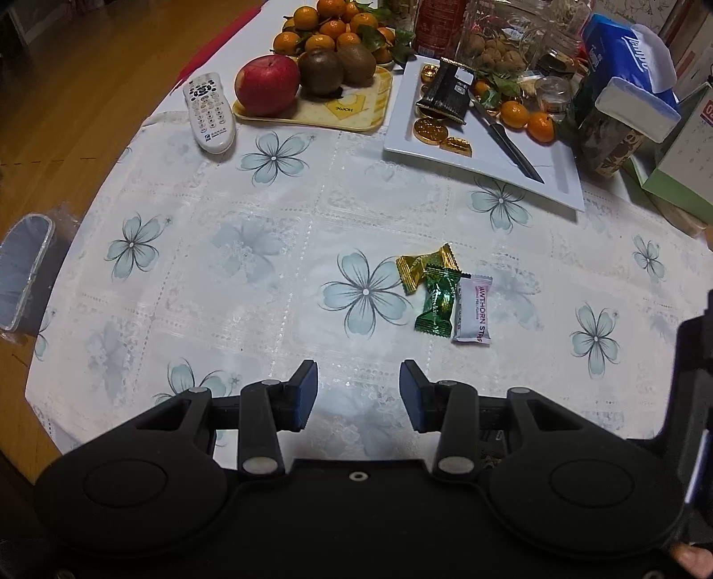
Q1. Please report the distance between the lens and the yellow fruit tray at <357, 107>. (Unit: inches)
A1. Approx. 14.7 inches

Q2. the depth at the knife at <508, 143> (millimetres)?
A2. Approx. 353 millimetres

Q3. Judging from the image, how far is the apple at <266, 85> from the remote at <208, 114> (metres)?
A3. Approx. 0.086 metres

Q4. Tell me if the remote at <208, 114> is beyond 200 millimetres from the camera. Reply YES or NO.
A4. YES

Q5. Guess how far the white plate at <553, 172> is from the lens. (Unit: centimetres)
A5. Approx. 35.8 centimetres

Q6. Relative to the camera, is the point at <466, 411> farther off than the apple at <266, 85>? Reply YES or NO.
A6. NO

